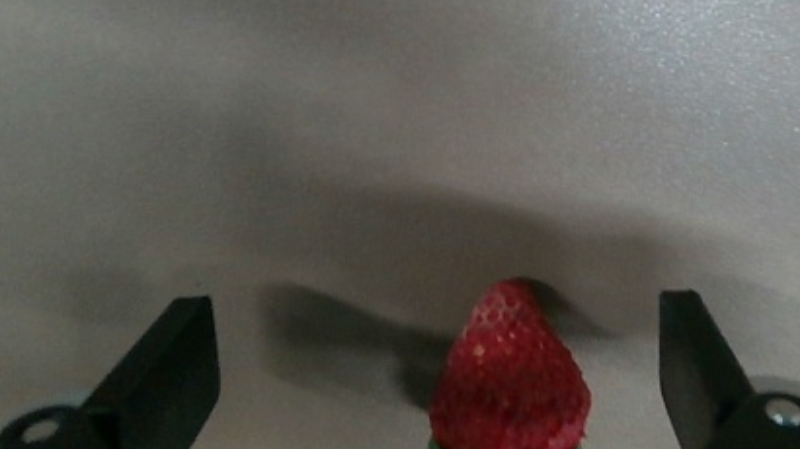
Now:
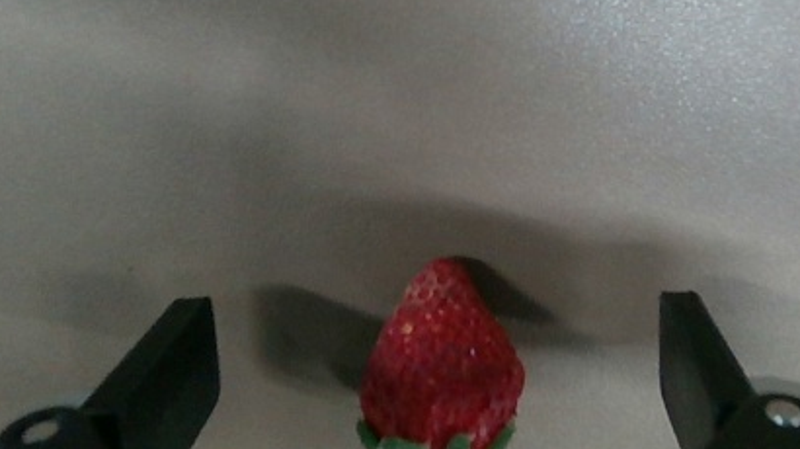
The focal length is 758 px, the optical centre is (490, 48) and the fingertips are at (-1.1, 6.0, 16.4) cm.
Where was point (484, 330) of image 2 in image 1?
[554, 353]
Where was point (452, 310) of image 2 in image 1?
[522, 332]
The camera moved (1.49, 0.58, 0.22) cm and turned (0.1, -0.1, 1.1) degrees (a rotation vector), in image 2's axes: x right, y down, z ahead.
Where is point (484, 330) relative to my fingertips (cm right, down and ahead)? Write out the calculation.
Match in image 1: (554, 353)
Lens distortion: small
Without the rotation = (554, 353) rotated by (-0.1, 0.1, -1.1) degrees = (561, 353)
Shift in x = 561 - 484 = 77 px
Pixels from centre = 561 - 490 = 71 px
Depth = (focal length * move right - pixels from centre * move ahead) / shift = (758 * 1.49 - 71 * 0.22) / 77 = (1129.42 - 15.62) / 77 = 1113.8 / 77 = 14.5 cm
Right of the camera = (x - centre x) * depth / focal length = (484 - 490) * 14.5 / 758 = -0.1 cm
Down from the camera = (y - centre y) * depth / focal length = (330 - 48) * 14.5 / 758 = 5.4 cm
From the fingertips = (right, down, depth) - fingertips = (-0.1, 5.4, 14.5) - (-1.1, 6.0, 16.4) = (1.0, -0.6, -1.9) cm
Would the fingertips close on that exact spot? yes
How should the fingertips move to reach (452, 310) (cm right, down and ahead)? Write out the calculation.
Match in image 1: (522, 332)
Lens distortion: small
Without the rotation = (522, 332) rotated by (-0.1, 0.1, -1.1) degrees = (529, 333)
Shift in x = 529 - 452 = 77 px
Pixels from centre = 529 - 490 = 39 px
Depth = (focal length * move right - pixels from centre * move ahead) / shift = (758 * 1.49 - 39 * 0.22) / 77 = (1129.42 - 8.58) / 77 = 1120.84 / 77 = 14.6 cm
Right of the camera = (x - centre x) * depth / focal length = (452 - 490) * 14.6 / 758 = -0.7 cm
Down from the camera = (y - centre y) * depth / focal length = (310 - 48) * 14.6 / 758 = 5.0 cm
From the fingertips = (right, down, depth) - fingertips = (-0.7, 5.0, 14.6) - (-1.1, 6.0, 16.4) = (0.4, -1.0, -1.8) cm
Would the fingertips close on that exact spot? maybe
